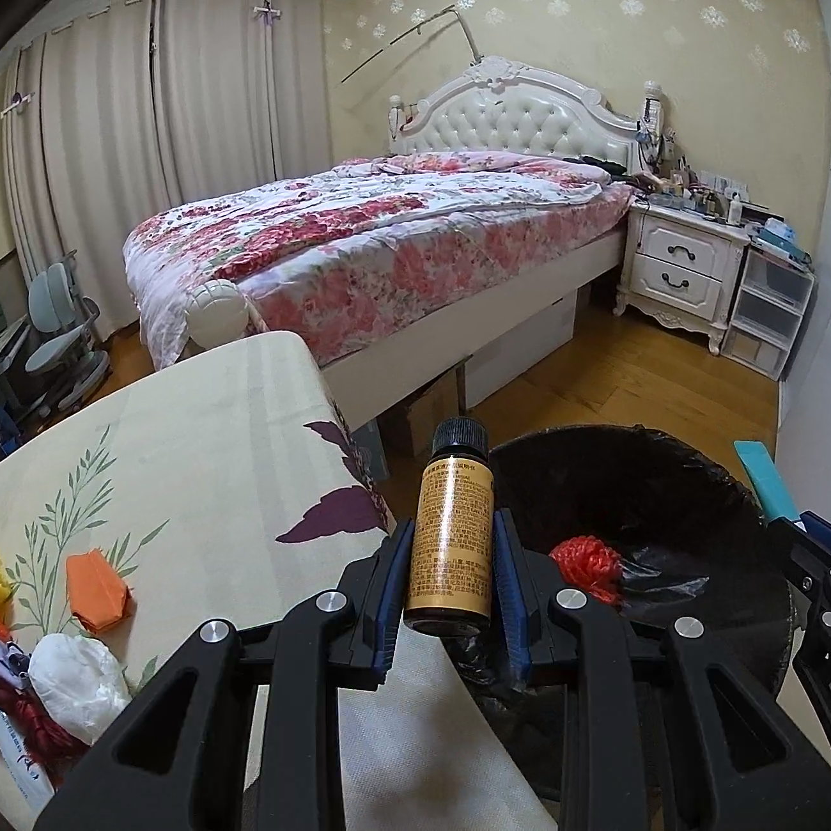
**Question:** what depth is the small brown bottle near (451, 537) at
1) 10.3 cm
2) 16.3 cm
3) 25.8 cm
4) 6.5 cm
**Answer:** 1

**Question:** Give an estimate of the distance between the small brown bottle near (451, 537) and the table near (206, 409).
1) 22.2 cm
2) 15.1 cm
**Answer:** 1

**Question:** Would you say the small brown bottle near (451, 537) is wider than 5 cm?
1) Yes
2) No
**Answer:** 2

